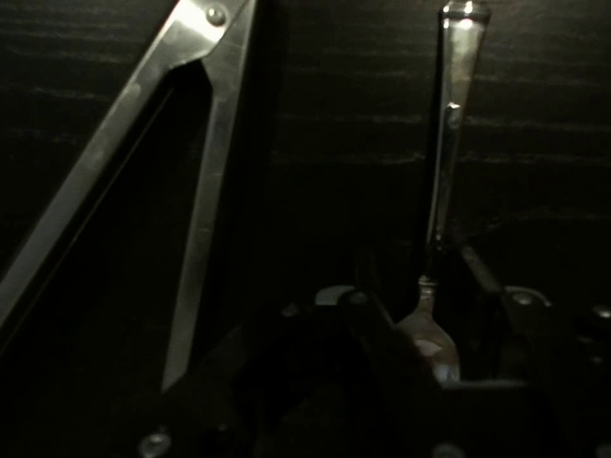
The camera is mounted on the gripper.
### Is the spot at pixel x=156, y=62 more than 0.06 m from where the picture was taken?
yes

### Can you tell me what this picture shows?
It shows a metal spoon and a hinged two-armed metal tool on a dark surface, with dark gripper parts along the bottom.

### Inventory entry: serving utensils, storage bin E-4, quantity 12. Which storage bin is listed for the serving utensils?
The serving utensils are listed in storage bin E-4.

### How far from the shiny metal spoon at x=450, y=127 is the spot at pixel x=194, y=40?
roughly 0.084 m

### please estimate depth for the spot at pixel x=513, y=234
roughly 0.162 m

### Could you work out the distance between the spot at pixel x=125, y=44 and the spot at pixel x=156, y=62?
roughly 0.024 m

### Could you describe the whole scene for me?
The scene is dimly lit, with a black surface marked by faint pale streaks. A V-shaped pair of metal arms joined by a rivet lies on the left, and a shiny spoon lies on the right with its handle pointing up. Dark mechanical parts with screws reach in from the bottom edge.

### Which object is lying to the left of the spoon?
A hinged metal tool with two long arms is to the left of the spoon.

